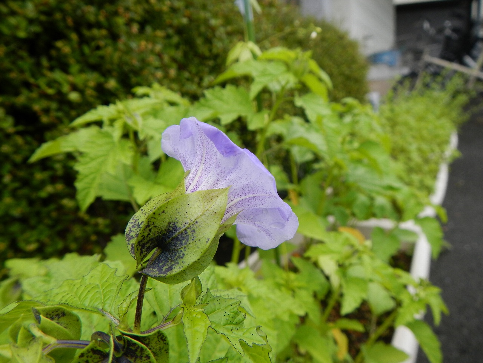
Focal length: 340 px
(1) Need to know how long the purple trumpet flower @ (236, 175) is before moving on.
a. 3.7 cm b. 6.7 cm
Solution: a
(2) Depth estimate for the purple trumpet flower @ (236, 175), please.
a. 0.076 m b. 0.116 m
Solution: a
